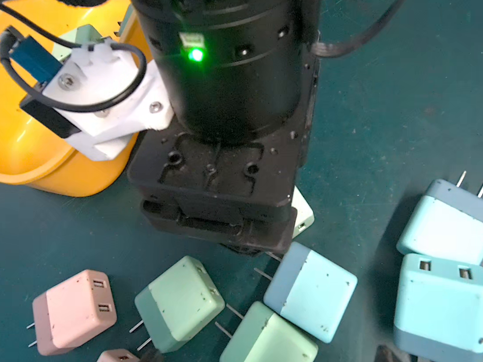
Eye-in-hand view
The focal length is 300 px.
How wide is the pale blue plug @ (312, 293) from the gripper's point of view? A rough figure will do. about 43 mm
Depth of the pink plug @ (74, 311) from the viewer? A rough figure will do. about 197 mm
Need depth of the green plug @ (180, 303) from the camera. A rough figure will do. about 183 mm
